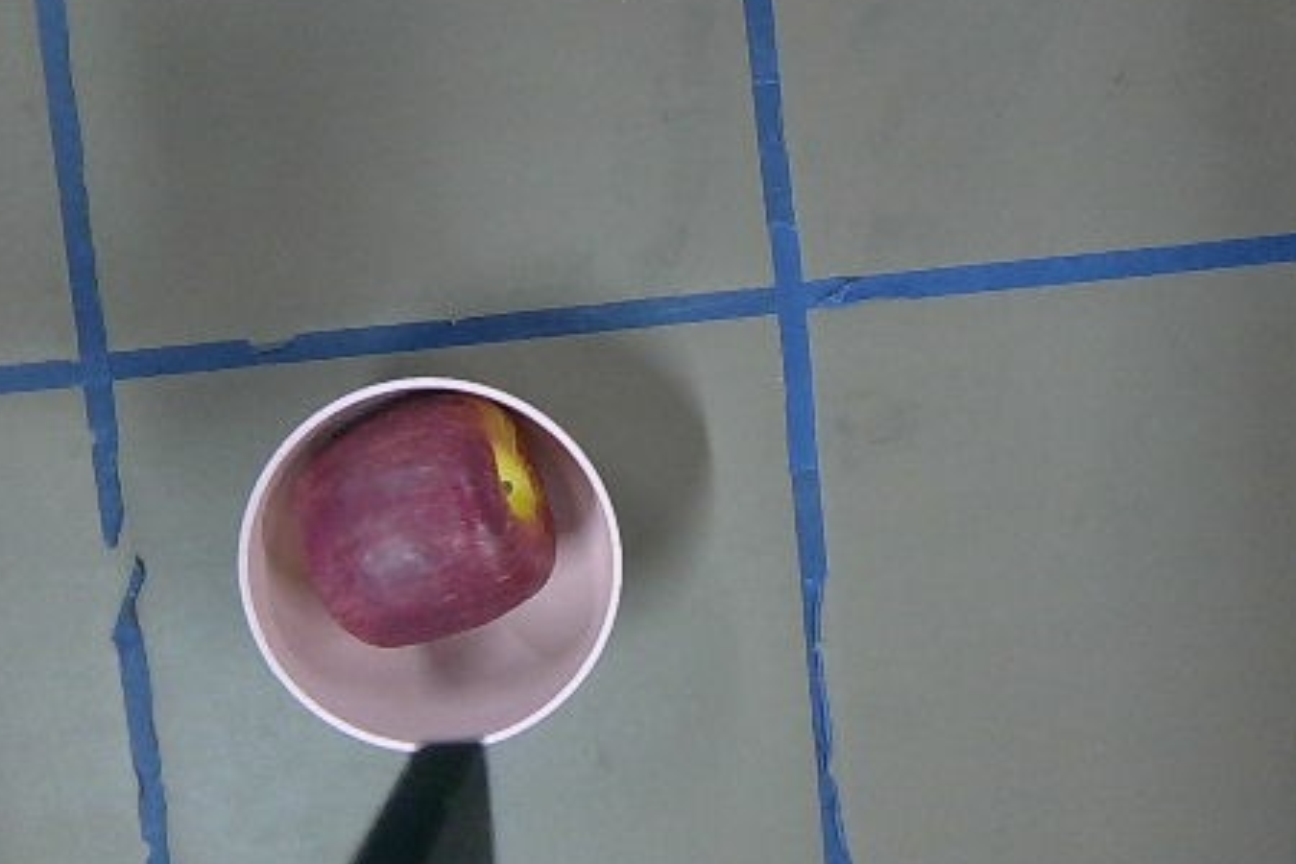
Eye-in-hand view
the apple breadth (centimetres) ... 7
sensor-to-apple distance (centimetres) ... 41
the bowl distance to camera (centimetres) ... 45
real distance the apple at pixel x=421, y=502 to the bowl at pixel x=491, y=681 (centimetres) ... 8
